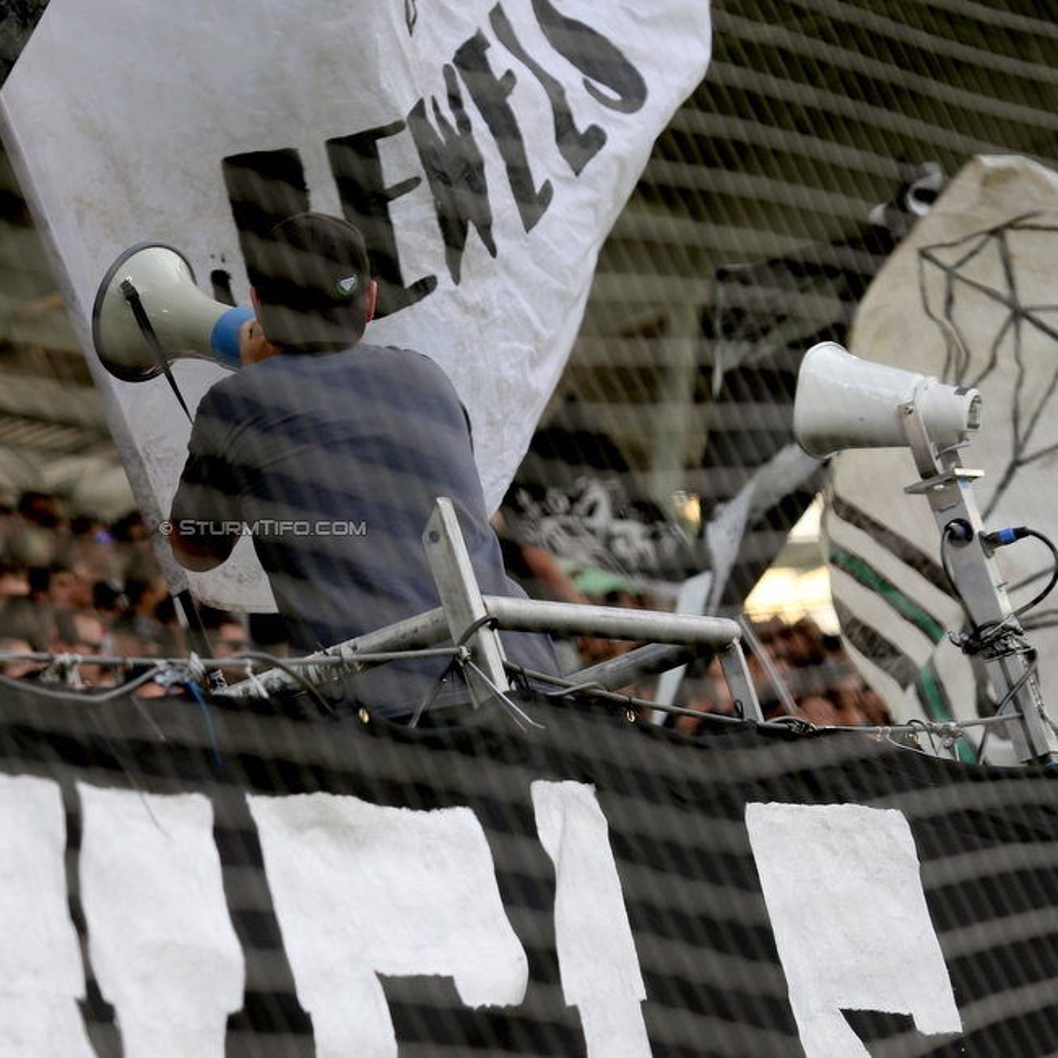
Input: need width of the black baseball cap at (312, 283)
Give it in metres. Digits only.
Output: 0.21
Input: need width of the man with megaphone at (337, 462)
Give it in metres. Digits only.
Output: 0.56
